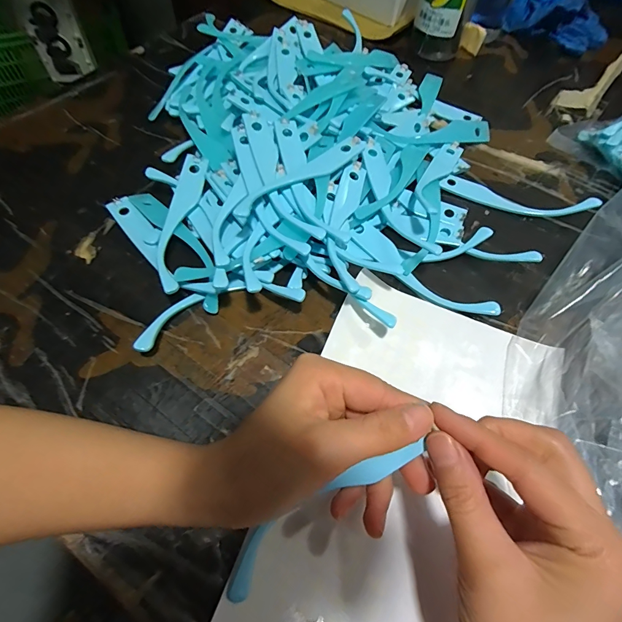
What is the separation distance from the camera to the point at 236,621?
18.3 centimetres

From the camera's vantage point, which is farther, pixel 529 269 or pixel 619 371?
pixel 529 269

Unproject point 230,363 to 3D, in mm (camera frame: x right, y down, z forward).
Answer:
(-58, 38, 257)

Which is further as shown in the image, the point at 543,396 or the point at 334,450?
the point at 543,396

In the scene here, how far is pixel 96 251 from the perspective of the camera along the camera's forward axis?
294 mm

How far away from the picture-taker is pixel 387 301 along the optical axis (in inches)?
11.19

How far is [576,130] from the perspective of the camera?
40.6cm

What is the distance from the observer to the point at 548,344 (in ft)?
0.90

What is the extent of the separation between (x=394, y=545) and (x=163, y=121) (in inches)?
16.50

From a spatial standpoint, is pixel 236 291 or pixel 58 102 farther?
pixel 58 102

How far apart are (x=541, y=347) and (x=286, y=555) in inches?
8.90

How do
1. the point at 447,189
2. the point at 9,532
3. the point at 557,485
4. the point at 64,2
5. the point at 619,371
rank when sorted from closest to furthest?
the point at 557,485 → the point at 9,532 → the point at 619,371 → the point at 447,189 → the point at 64,2

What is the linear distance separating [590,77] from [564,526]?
0.55m

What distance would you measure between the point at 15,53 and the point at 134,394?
5.065 feet

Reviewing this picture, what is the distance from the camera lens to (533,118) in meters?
0.41

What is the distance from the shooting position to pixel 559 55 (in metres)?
0.49

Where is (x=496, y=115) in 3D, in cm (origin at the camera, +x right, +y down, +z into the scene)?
(20.4, -21.6, 41.4)

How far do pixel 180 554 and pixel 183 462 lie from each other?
0.237ft

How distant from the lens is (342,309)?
0.886 ft

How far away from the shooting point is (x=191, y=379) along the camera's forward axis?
0.25m

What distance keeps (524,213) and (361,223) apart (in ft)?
0.53

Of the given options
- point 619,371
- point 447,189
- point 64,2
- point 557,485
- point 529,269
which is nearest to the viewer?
point 557,485

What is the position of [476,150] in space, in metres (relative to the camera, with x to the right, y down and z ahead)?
(0.168, -0.163, 0.381)
